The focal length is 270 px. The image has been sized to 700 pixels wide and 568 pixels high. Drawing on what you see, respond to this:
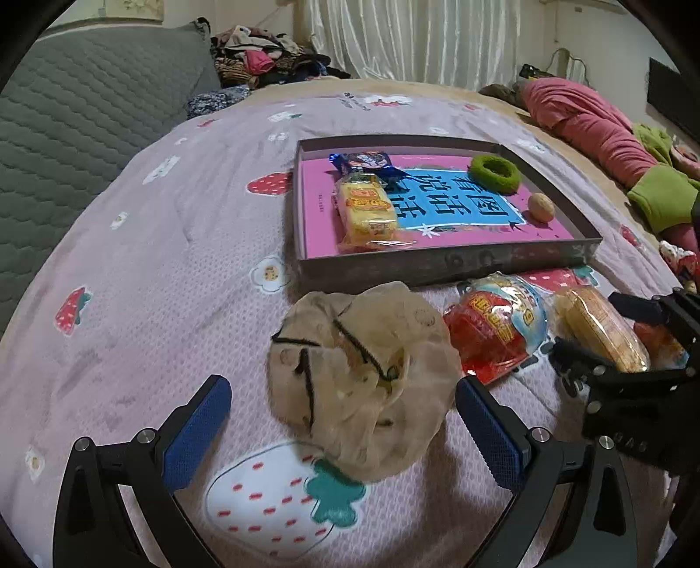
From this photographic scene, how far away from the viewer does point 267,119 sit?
0.453 meters

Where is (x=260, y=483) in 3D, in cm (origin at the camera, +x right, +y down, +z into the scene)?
(-3.9, 8.4, 9.9)

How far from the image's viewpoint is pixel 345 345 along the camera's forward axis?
4.17 inches

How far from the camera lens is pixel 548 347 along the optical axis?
0.144 m

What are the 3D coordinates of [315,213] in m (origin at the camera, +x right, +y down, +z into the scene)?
(-0.028, -0.080, 0.239)

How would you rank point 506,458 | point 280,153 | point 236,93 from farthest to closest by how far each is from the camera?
point 236,93
point 280,153
point 506,458

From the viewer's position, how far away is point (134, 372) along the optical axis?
0.133m

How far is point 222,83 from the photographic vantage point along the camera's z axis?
41.56 inches

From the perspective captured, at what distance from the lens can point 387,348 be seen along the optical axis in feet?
0.352

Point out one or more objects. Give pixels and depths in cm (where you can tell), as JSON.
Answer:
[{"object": "bedspread", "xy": [131, 271], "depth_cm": 19.1}, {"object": "beige pouch", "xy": [358, 375], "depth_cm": 10.1}, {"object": "curtain", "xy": [419, 39]}]

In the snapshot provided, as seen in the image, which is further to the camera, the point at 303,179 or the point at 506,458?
the point at 303,179

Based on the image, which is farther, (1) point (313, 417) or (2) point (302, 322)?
(2) point (302, 322)

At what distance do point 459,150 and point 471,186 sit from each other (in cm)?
9.7

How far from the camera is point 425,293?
7.27 inches

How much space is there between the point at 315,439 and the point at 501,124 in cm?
74.6

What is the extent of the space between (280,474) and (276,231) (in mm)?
184

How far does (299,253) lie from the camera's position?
16.8cm

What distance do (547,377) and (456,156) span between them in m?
0.326
